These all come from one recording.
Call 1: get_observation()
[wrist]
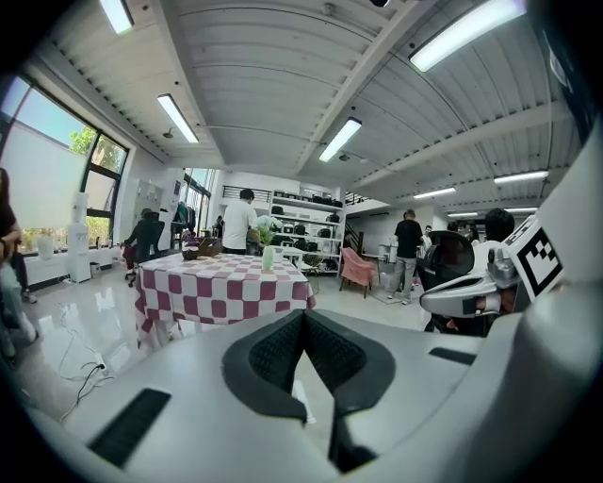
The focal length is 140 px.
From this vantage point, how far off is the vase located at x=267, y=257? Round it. 0.7 meters
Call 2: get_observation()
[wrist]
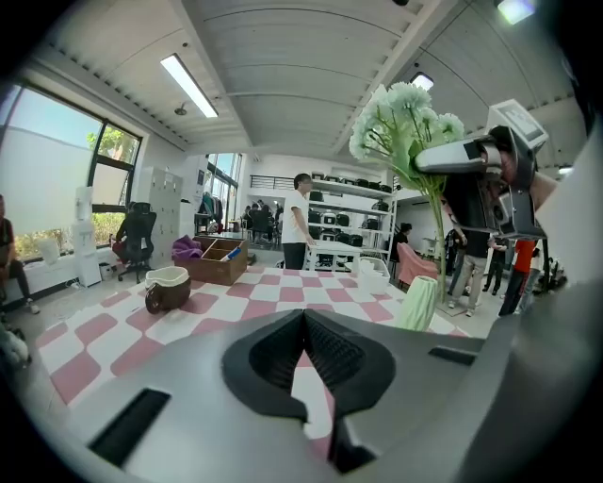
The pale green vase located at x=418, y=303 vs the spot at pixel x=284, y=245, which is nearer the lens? the pale green vase located at x=418, y=303
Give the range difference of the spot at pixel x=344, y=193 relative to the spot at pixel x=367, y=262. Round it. 2.7 meters
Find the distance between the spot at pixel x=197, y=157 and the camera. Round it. 3.2 meters
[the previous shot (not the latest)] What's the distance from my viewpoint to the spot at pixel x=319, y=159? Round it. 2.5 meters
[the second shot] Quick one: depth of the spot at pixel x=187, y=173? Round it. 3.0 meters
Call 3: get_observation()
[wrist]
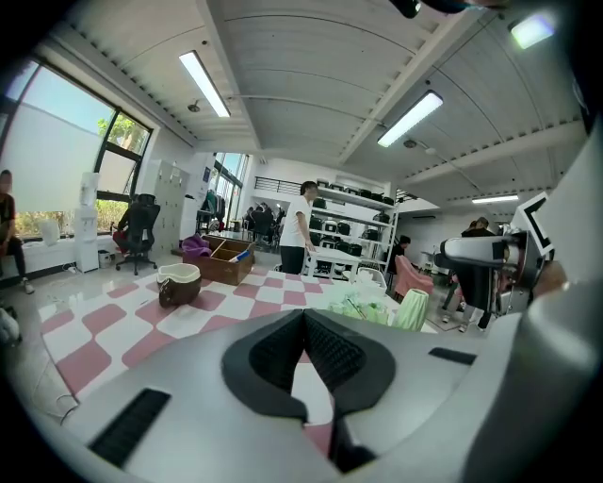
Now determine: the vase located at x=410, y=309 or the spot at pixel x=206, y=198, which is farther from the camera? the spot at pixel x=206, y=198
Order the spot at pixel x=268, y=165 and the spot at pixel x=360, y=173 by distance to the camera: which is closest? the spot at pixel x=360, y=173
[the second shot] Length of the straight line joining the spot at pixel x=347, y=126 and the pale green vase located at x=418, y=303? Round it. 2.9 meters
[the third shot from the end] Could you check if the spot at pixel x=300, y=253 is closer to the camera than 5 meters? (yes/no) yes
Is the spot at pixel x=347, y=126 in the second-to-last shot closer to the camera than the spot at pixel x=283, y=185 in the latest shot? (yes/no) yes
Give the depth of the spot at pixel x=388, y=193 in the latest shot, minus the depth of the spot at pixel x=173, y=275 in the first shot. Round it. 2.8 meters
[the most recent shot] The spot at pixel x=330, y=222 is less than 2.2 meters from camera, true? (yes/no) no
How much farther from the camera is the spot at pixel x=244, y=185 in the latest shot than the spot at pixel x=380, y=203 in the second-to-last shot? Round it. 2.6 meters
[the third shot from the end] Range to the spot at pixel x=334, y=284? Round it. 3.0 meters
